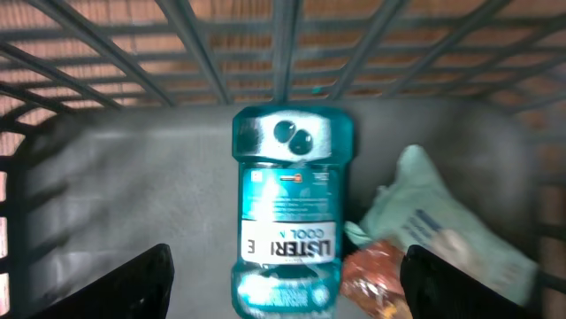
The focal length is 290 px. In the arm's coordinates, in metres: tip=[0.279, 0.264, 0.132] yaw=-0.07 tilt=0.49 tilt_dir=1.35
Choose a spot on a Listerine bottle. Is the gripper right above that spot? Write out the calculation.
Listerine bottle: at (290, 204)
Going straight down, the gripper lands at: (272, 220)
Offset right in the picture ≈ 0.011 m
Offset up in the picture ≈ 0.010 m
Picture right, in the arm's axes = (cos(yaw), sin(yaw)) = (cos(-0.07), sin(-0.07)) = (0.998, -0.070)
Picture up, in the arm's axes = (-sin(yaw), cos(yaw)) = (0.070, 0.998)
Move = offset right · picture right + offset up · picture up = 0.011 · (0.998, -0.070) + 0.010 · (0.070, 0.998) = (0.012, 0.009) m
Goal = tip + move = (0.279, 0.264) + (0.012, 0.009) = (0.291, 0.273) m
Length of the move = √(0.012² + 0.009²) = 0.015 m
Lined up (within 0.02 m)? 0.015 < 0.02, so yes
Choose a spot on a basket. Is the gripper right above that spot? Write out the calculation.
Basket: at (115, 178)
Going straight down, the gripper lands at: (272, 220)
Offset right in the picture ≈ -0.112 m
Offset up in the picture ≈ 0.022 m
Picture right, in the arm's axes = (cos(yaw), sin(yaw)) = (cos(-0.07), sin(-0.07)) = (0.998, -0.070)
Picture up, in the arm's axes = (-sin(yaw), cos(yaw)) = (0.070, 0.998)
Move = offset right · picture right + offset up · picture up = -0.112 · (0.998, -0.070) + 0.022 · (0.070, 0.998) = (-0.110, 0.030) m
Goal = tip + move = (0.279, 0.264) + (-0.110, 0.030) = (0.169, 0.294) m
Length of the move = √((-0.110)² + 0.030²) = 0.114 m
Lined up (within 0.02 m)? 0.114 ≥ 0.02, so no
